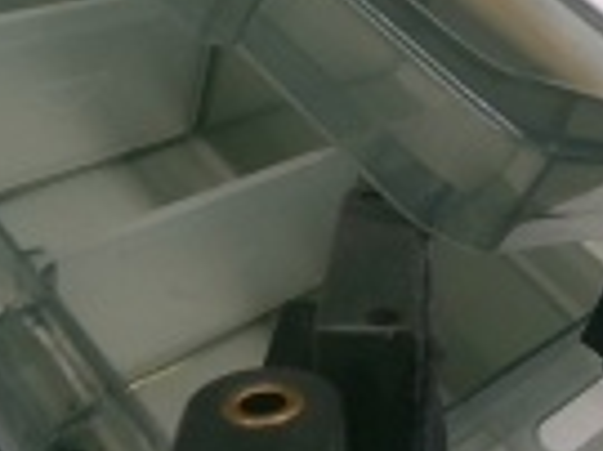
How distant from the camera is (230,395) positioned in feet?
0.23

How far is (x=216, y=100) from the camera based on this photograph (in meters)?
0.21

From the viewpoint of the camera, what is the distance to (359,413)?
2.90 inches

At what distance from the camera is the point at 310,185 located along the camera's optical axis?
0.538 feet

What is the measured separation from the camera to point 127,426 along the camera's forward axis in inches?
4.80

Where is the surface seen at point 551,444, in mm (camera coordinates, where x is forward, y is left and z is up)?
(184, -48, -42)

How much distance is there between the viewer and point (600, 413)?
0.627 ft

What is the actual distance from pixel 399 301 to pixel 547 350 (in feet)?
0.24

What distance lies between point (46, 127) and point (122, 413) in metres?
0.08

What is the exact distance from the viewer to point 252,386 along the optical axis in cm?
7.1

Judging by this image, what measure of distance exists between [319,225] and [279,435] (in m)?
0.11

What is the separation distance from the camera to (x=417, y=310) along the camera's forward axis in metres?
0.08

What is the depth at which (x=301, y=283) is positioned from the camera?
0.19 meters

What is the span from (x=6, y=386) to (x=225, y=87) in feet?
0.30

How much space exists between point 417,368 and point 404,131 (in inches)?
1.16

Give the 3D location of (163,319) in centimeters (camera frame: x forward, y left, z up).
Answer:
(16.4, 2.2, -1.5)

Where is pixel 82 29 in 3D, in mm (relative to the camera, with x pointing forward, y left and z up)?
(177, 38, 35)
